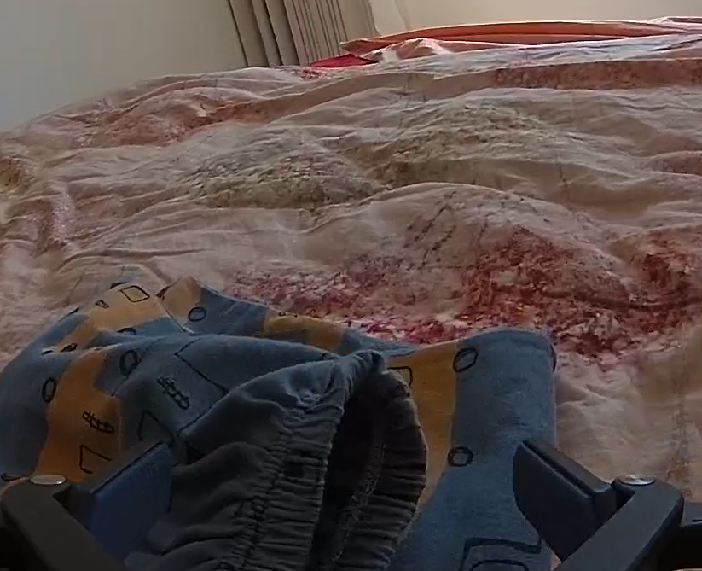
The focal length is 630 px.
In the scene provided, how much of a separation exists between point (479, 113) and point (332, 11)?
236.5 centimetres

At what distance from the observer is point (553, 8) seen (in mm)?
2374

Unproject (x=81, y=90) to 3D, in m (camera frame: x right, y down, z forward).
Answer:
(-0.936, -0.680, 2.012)

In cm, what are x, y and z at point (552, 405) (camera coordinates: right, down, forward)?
(6.5, 3.8, 19.6)

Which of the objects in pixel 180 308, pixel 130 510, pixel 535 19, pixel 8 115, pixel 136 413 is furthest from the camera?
pixel 535 19

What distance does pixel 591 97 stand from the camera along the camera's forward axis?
1.503 feet

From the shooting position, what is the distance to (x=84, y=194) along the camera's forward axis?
22.10 inches

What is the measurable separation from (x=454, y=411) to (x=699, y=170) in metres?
0.249

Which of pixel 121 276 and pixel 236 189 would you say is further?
pixel 236 189

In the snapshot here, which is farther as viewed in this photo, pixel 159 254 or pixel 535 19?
pixel 535 19

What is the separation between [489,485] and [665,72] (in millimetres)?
449

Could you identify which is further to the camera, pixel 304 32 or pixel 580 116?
pixel 304 32

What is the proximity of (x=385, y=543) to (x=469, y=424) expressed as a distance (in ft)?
0.187

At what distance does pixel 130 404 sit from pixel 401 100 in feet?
1.558

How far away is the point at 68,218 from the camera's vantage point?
0.528 m

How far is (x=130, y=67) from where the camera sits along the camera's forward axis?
222.0 centimetres

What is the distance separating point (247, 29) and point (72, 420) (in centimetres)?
288.3

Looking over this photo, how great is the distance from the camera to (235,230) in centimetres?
40.5

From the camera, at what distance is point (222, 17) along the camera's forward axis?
270.8 cm

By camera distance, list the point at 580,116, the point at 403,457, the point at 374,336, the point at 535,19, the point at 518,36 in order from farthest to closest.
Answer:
the point at 535,19 → the point at 518,36 → the point at 580,116 → the point at 374,336 → the point at 403,457

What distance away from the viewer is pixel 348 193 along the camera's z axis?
42.2 cm

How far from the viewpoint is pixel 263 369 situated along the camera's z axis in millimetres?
186

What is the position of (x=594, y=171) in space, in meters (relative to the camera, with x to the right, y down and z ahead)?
(0.144, -0.067, 0.355)
